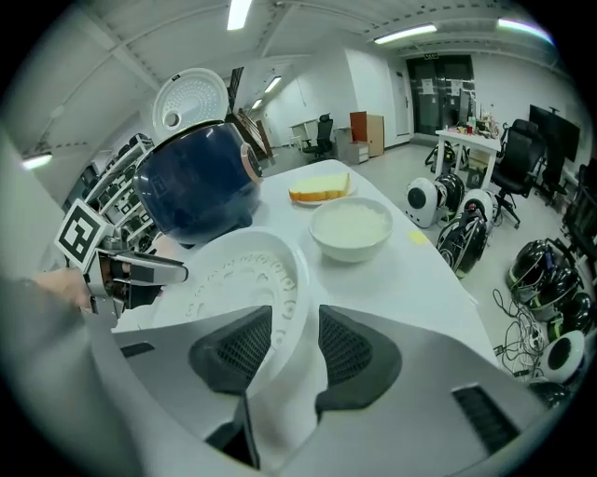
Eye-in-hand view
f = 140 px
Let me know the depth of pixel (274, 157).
About 416.0 cm from the camera.
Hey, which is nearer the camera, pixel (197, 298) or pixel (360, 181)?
Pixel (197, 298).
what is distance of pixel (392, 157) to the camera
Roughly 241.2 cm.
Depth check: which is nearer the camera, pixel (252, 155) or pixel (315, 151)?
Going with pixel (252, 155).
